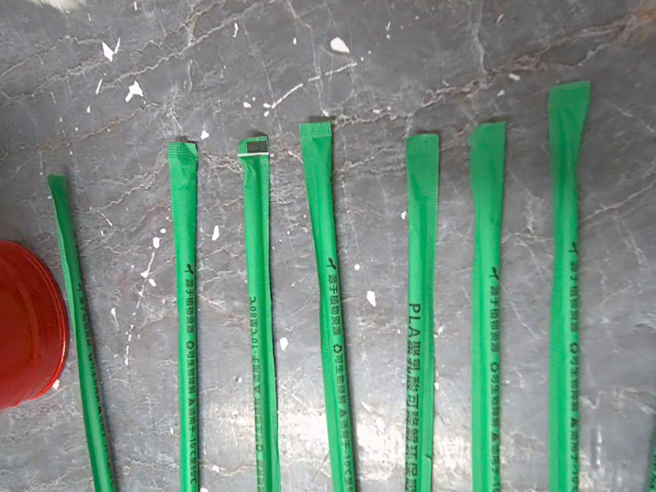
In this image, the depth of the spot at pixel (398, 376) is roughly 8 in.
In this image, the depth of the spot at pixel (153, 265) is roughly 10 in.
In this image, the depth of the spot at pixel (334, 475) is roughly 8 in.
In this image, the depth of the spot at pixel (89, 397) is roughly 10 in.
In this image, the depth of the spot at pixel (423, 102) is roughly 7 in.
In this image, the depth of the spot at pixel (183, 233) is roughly 9 in.
